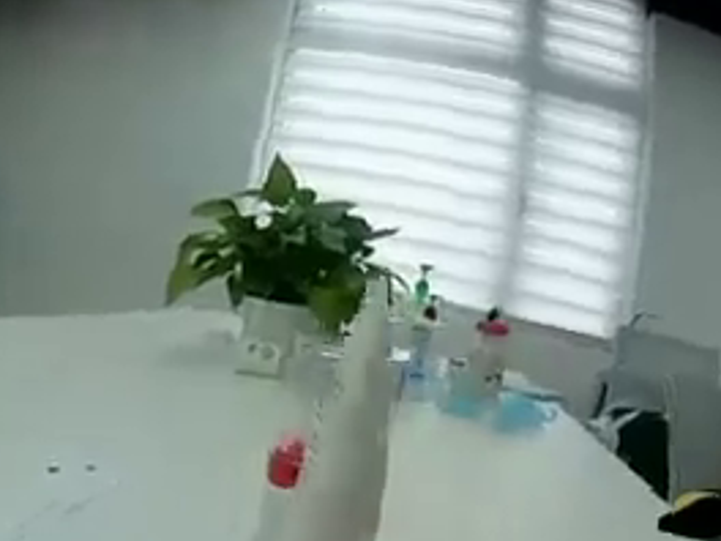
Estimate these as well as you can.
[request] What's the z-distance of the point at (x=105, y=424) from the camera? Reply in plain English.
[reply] The point at (x=105, y=424) is at a depth of 0.52m.
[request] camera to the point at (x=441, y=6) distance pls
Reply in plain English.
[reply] Seen from the camera, the point at (x=441, y=6) lies at a depth of 2.53m.
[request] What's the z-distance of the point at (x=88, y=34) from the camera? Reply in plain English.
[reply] From where the picture was taken, the point at (x=88, y=34) is about 2.59m away.
